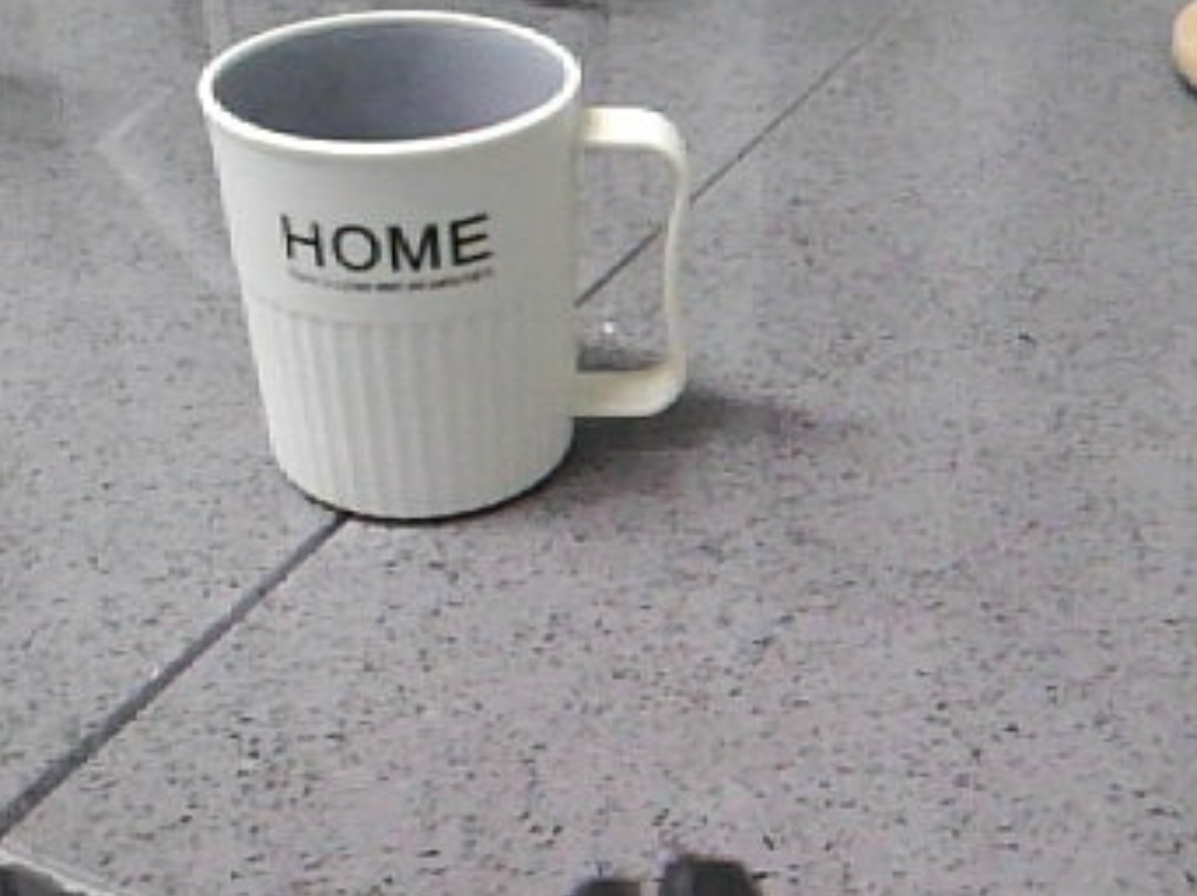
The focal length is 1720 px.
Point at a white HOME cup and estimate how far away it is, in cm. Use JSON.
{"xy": [400, 152], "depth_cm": 34.3}
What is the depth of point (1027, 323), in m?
0.483
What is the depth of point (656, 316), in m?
0.488
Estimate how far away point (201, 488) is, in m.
0.419
